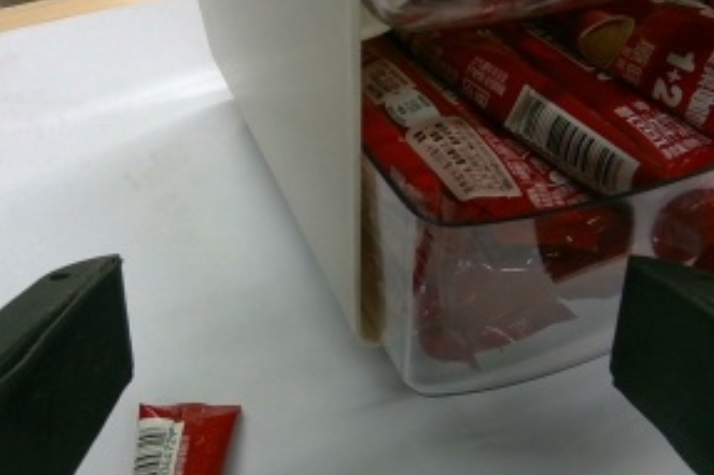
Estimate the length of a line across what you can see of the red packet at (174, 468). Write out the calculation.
Physical size ≈ 2.1 cm
Endpoints: (136, 464), (223, 474)
Apparent size = √((223 − 136)² + (474 − 464)²) = 88 px
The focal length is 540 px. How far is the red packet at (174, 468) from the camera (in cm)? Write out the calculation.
Depth = focal length × physical size ÷ apparent size = 540 × 2.1 ÷ 88 = 12.9 cm
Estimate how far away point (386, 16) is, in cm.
7.5
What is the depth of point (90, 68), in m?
0.28
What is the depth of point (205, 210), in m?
0.20
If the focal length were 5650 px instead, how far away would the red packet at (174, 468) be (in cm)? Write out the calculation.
Depth = focal length × physical size ÷ apparent size = 5650 × 2.1 ÷ 88 = 134.8 cm
